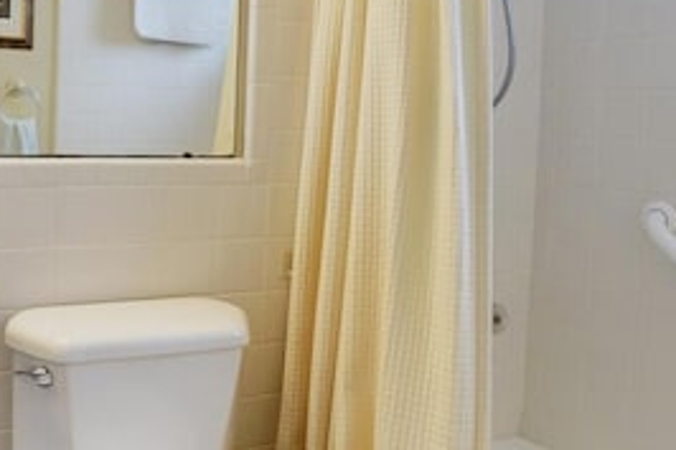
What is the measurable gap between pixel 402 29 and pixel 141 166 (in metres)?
0.57

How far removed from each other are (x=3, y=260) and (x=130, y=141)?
1.15 ft

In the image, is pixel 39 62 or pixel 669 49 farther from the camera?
pixel 669 49

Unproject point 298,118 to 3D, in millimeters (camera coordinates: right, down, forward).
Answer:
(-94, -240, 1615)

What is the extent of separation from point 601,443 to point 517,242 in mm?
509

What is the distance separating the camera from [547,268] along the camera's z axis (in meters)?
2.12

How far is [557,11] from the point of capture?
6.72 ft

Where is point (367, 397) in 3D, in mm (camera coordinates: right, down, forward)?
(38, 313, 1437)

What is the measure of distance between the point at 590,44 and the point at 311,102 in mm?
849

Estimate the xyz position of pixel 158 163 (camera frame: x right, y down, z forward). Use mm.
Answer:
(-369, -125, 1443)

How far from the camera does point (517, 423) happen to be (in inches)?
86.3

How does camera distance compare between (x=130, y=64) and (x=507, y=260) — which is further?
(x=507, y=260)

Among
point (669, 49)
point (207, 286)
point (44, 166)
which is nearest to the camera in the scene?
point (44, 166)

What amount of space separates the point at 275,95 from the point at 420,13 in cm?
39

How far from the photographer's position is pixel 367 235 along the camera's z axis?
1.40 m

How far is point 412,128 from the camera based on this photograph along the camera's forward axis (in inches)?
52.3

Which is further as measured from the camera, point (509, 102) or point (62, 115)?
point (509, 102)

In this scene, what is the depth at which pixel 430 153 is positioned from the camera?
1.34 metres

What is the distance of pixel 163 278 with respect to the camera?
148cm

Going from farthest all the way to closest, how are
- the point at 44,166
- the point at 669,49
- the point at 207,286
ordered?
the point at 669,49, the point at 207,286, the point at 44,166

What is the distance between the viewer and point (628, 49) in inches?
74.8

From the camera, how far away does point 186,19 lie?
148 cm

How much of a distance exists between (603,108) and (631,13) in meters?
0.23
